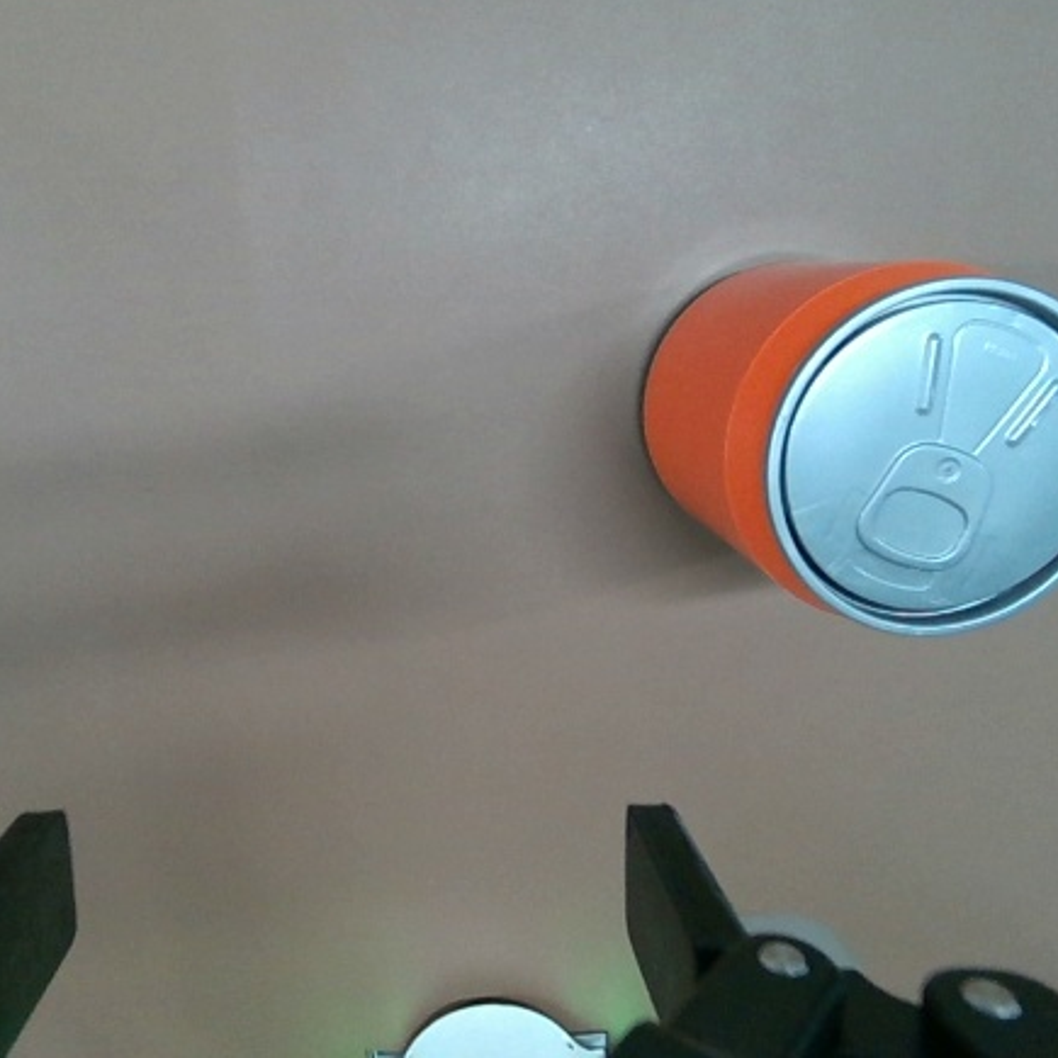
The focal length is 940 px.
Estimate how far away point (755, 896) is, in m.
0.71
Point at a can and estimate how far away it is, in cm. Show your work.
Location: (901, 431)
Opposite edges: (886, 263), (886, 628)
Apparent size = 628 - 263 = 365 px
Physical size ≈ 17.0 cm
Distance = focal length × physical size / apparent size = 940 × 17.0 / 365 = 43.8 cm
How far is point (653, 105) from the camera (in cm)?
58.1
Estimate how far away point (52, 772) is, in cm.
68.5
